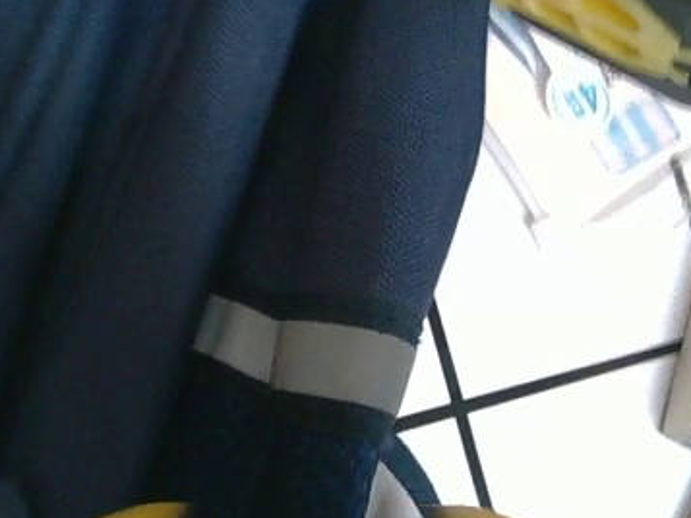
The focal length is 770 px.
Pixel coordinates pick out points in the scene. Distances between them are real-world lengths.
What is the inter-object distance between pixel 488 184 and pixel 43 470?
0.16 metres

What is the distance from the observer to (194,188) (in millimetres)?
117

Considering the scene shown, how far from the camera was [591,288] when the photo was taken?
23.5cm

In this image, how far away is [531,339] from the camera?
22.5 cm

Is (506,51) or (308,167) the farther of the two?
(506,51)

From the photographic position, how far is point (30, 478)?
11.1 cm

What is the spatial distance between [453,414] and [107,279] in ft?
0.41

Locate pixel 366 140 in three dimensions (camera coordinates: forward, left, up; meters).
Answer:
(0.117, -0.003, 0.018)

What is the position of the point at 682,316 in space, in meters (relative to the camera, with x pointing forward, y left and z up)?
(0.243, -0.104, -0.018)

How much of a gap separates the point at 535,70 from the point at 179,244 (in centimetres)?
16.2

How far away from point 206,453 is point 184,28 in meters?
0.07

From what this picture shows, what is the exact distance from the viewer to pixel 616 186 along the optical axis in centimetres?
24.5

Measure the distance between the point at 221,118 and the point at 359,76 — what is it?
0.02 metres

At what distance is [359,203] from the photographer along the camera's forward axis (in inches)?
4.55

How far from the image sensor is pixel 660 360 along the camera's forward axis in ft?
0.78

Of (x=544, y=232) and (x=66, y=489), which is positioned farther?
(x=544, y=232)

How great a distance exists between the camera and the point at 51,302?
11.7 centimetres

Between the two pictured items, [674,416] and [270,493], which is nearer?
[270,493]

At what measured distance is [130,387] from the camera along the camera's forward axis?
113 mm

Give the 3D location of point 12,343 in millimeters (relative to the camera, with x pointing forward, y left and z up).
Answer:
(116, 52, -13)

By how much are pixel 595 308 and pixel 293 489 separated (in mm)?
152
